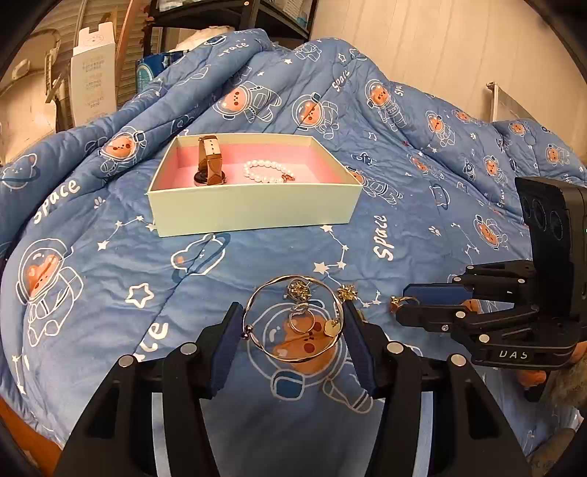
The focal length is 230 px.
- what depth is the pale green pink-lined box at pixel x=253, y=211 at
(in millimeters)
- I'd say 195mm.
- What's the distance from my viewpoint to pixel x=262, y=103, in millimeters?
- The depth is 322mm.
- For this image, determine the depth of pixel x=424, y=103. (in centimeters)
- I'd say 44.1cm.
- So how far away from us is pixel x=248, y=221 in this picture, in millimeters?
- Maybe 202mm.
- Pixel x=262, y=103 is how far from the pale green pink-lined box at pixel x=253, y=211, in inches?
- The distance is about 9.7in.
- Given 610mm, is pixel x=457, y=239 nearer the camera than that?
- yes
